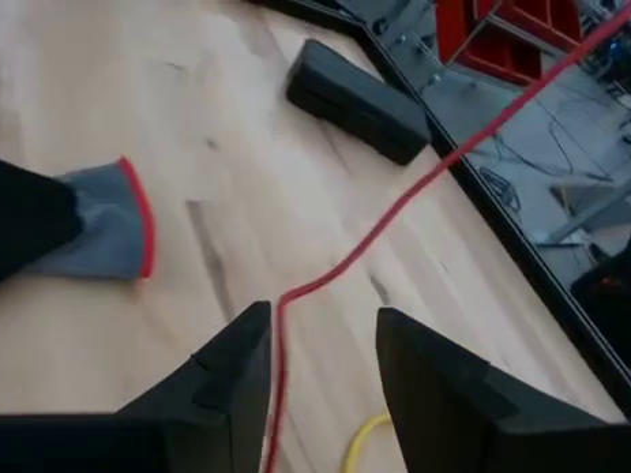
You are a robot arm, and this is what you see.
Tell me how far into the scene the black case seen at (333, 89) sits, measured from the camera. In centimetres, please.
42.8 cm
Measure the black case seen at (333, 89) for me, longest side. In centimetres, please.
15.7 cm
